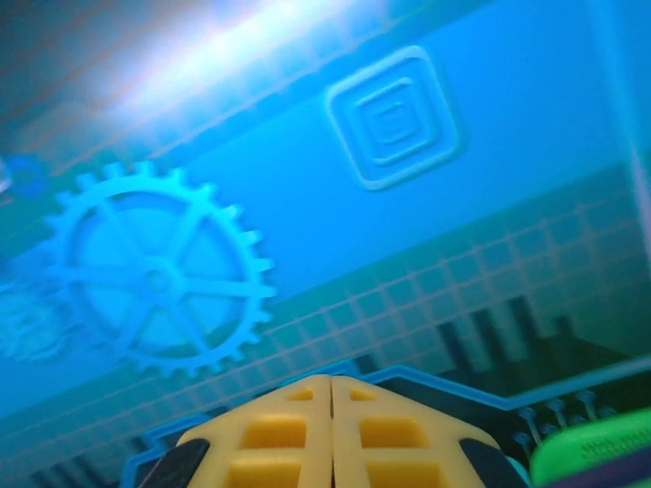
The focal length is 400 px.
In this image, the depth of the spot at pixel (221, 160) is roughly 16.7 inches.
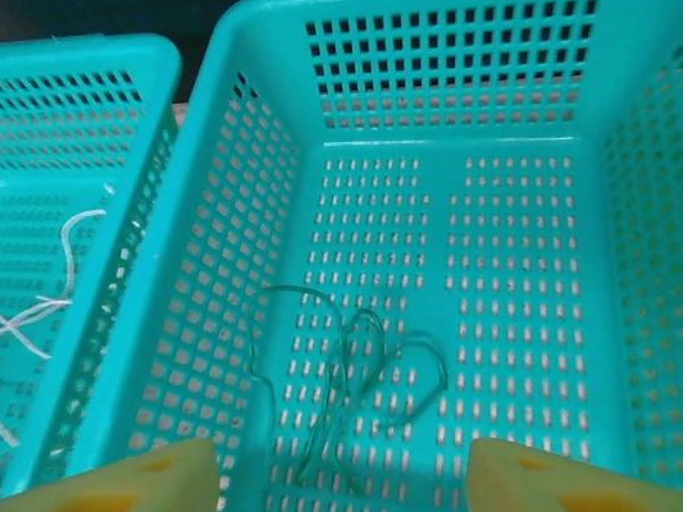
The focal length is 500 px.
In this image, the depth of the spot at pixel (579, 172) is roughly 12.7 inches.
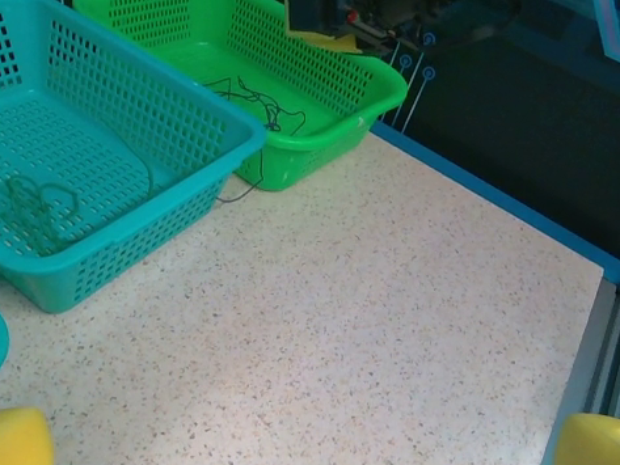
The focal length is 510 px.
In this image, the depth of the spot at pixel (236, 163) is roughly 17.3 inches.
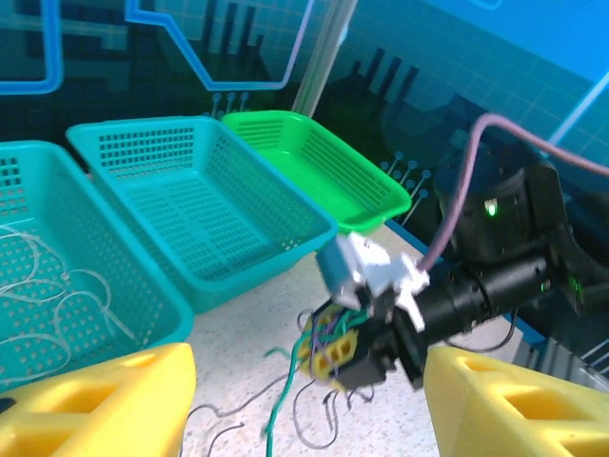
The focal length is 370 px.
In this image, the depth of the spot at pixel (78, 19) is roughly 18.7 inches.
